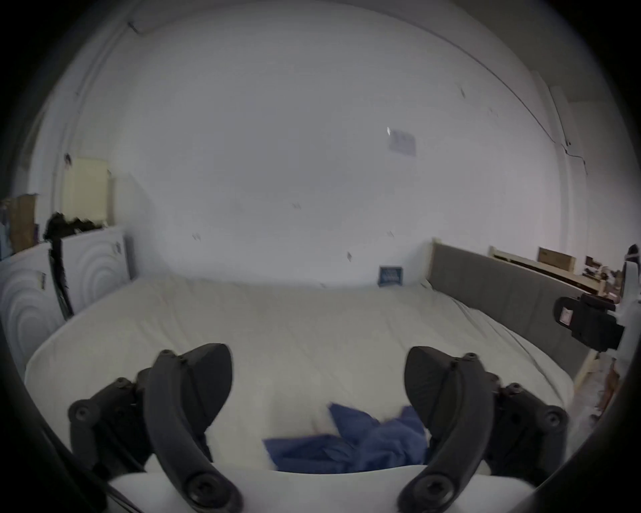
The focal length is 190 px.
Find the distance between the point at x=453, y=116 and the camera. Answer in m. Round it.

about 1.01 m

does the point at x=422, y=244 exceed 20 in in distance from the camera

yes

